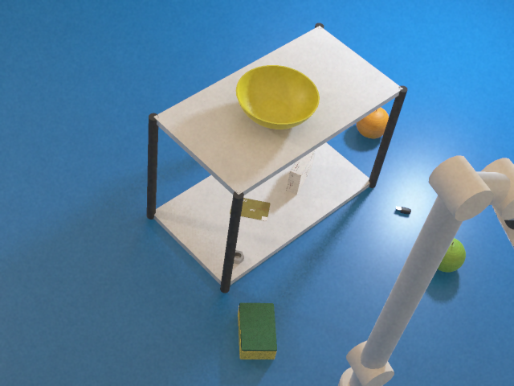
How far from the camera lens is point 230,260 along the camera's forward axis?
1.75 m

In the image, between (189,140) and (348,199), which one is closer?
(189,140)

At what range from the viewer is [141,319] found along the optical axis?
70.08 inches

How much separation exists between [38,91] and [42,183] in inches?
11.82

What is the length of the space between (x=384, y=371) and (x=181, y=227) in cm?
57.2

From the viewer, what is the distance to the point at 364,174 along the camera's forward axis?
6.834ft

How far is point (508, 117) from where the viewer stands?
2.29 metres

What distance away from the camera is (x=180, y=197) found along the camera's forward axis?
77.80 inches

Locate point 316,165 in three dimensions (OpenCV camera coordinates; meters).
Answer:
(0.141, -0.066, 2.084)

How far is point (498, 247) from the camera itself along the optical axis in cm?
200.3

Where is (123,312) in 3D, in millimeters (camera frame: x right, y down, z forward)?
(-274, 245, 1786)

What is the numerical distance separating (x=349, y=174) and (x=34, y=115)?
2.536 feet

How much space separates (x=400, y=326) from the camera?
1.50 metres

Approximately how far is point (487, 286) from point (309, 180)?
470mm

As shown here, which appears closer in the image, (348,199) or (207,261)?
(207,261)

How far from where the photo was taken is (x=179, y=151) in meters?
2.08

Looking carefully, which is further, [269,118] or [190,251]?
[190,251]
